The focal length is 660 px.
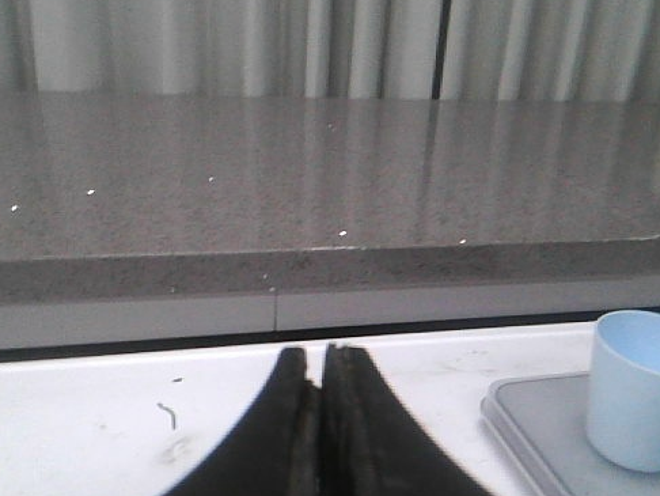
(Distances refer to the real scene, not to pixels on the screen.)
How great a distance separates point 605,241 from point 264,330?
334 millimetres

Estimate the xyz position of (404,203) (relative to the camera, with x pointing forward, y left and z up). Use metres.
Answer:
(0.699, -0.078, 0.047)

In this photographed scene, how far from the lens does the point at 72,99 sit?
1056 millimetres

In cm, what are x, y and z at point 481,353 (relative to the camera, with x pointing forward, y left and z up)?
(61.8, -14.0, -9.8)

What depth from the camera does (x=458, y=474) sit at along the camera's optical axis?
7.6 centimetres

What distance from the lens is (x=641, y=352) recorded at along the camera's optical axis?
0.443m

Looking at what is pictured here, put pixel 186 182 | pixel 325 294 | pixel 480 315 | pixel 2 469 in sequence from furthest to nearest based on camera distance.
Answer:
pixel 186 182 > pixel 480 315 > pixel 325 294 > pixel 2 469

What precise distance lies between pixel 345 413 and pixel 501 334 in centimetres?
58.4

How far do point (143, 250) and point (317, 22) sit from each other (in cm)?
71.6

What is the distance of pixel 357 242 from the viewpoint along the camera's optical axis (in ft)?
1.963

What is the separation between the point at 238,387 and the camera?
550 millimetres

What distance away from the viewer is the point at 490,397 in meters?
0.497

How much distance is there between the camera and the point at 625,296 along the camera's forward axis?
68.9 centimetres

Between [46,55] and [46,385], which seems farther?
[46,55]

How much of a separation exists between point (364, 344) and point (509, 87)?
2.687 feet

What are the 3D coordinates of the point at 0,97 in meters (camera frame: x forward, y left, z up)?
(1.035, 0.510, 0.233)

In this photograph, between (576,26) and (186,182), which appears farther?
(576,26)

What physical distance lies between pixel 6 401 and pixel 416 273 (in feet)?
1.166

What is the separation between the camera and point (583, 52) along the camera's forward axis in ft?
4.229

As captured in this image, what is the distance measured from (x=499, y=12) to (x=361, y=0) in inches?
10.46

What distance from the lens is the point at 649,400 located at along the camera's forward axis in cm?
40.0

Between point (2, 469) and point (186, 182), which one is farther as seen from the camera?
point (186, 182)

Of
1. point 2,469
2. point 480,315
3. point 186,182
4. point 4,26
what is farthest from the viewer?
point 4,26
